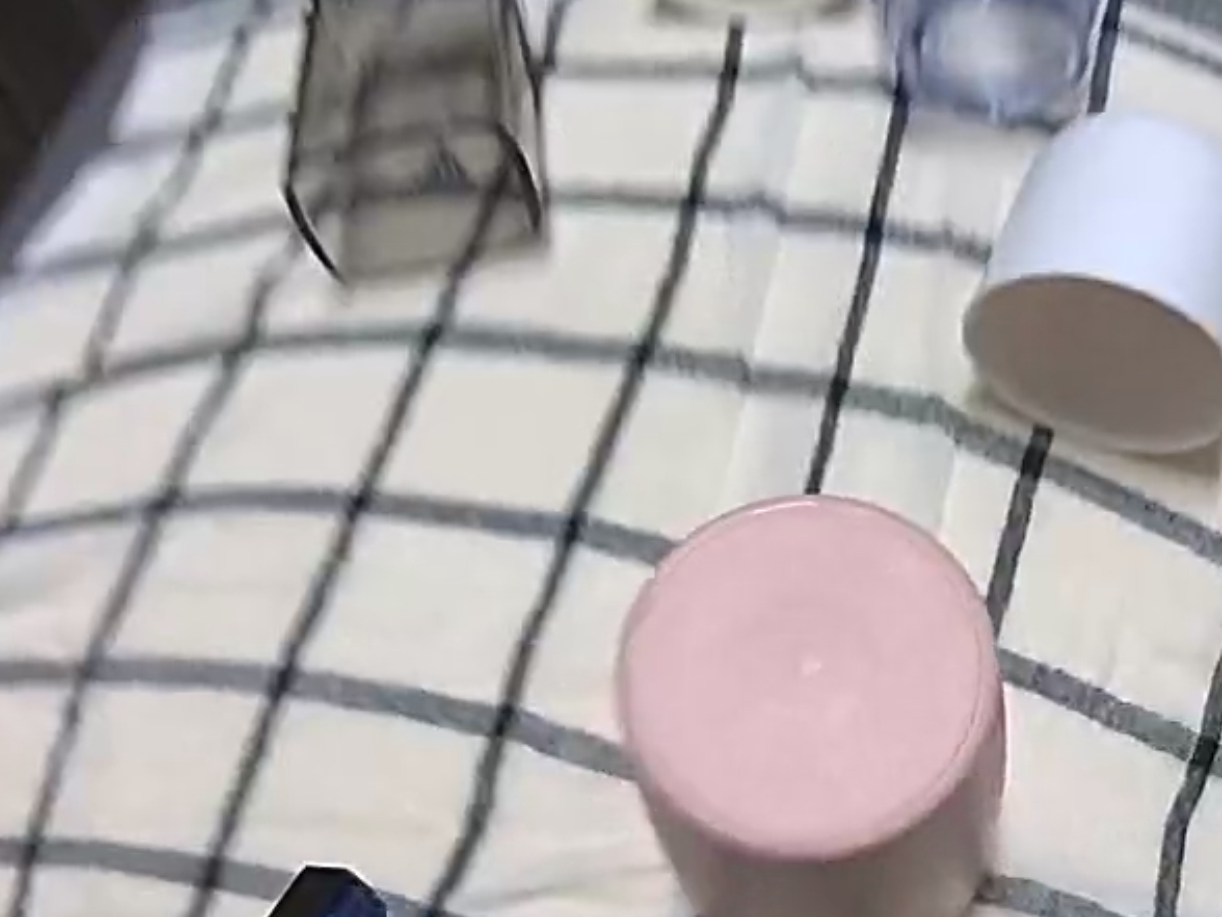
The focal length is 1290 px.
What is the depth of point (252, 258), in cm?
36.3
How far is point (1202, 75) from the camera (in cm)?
37.1
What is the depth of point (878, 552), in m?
0.20
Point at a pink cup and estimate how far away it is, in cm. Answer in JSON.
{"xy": [815, 770], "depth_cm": 18.4}
